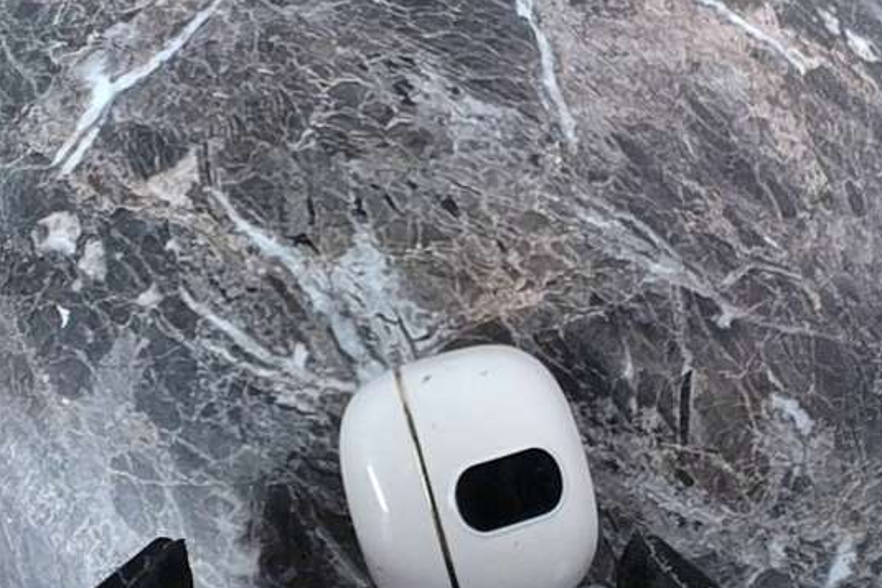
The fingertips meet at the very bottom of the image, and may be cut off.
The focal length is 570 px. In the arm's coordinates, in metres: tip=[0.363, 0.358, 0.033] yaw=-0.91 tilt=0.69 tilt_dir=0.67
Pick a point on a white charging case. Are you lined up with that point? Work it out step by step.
White charging case: at (464, 465)
Where the gripper would land if lowered straight down: (405, 576)
Gap right in the picture ≈ 0.010 m
Gap up in the picture ≈ 0.021 m
Picture right, in the arm's axes = (cos(yaw), sin(yaw)) = (cos(-0.91), sin(-0.91)) = (0.614, -0.790)
Picture up, in the arm's axes = (-sin(yaw), cos(yaw)) = (0.790, 0.614)
Move = gap right * picture right + gap up * picture up = 0.010 * (0.614, -0.790) + 0.021 * (0.790, 0.614) = (0.023, 0.005) m
Goal = tip + move = (0.363, 0.358) + (0.023, 0.005) = (0.386, 0.363) m
Length of the move = sqrt(0.023^2 + 0.005^2) = 0.024 m
Lined up (within 0.02 m)? 0.024 >= 0.02, so no
